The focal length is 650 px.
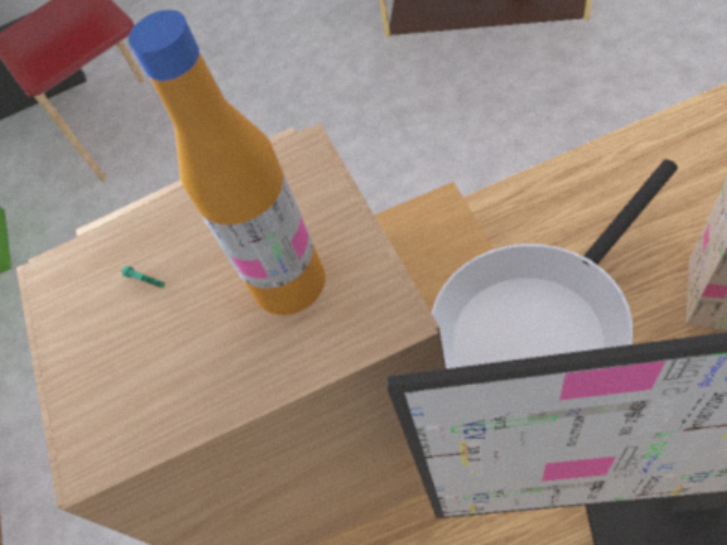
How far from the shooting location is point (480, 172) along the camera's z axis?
2.245 m

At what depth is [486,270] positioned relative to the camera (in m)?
0.893

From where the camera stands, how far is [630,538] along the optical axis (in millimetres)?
697

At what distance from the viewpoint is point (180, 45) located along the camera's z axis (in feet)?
1.059

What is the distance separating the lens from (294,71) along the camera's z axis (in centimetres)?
270.0

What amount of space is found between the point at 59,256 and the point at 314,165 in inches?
9.55

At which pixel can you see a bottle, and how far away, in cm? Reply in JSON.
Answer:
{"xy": [230, 171], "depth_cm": 37.7}

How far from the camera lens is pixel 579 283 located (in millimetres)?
868

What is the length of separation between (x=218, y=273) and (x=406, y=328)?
0.167 meters

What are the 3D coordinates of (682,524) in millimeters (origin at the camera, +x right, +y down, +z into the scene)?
(342, 271, 696)

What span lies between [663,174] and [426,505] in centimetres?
51.5

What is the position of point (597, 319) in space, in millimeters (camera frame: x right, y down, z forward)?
(297, 62, 850)

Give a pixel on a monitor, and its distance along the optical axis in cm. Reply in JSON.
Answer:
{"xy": [682, 445], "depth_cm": 47.4}

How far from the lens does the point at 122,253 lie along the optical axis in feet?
1.854

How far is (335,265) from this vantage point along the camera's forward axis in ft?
1.696

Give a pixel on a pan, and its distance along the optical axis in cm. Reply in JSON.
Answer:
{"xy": [540, 297], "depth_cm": 88.2}
